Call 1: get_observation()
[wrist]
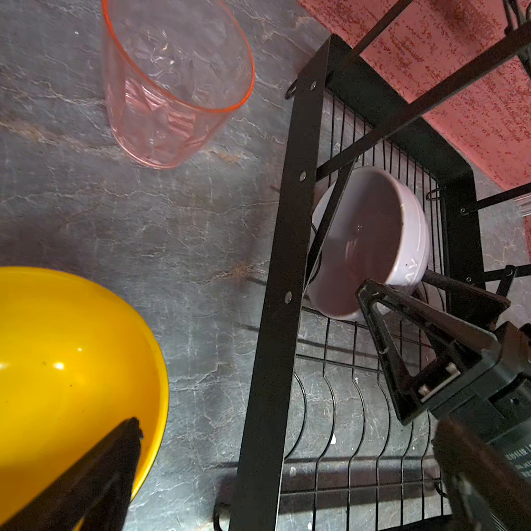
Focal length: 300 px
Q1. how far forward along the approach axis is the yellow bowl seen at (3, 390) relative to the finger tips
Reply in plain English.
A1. The axial distance from the jaws to the yellow bowl seen at (3, 390) is 48 mm.

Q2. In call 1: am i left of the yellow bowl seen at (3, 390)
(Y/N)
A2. N

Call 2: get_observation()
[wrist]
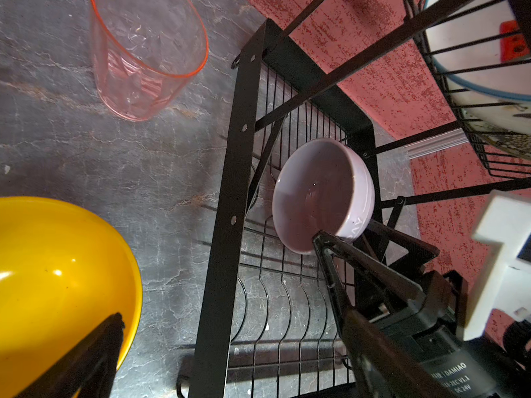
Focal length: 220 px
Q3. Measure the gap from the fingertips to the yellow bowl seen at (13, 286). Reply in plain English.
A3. From the fingertips, the distance to the yellow bowl seen at (13, 286) comes to 153 mm.

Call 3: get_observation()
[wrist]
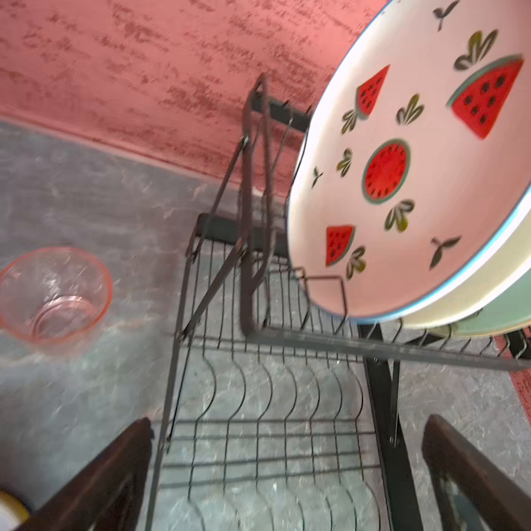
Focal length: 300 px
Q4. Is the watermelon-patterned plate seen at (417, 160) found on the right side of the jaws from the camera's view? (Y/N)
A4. Y

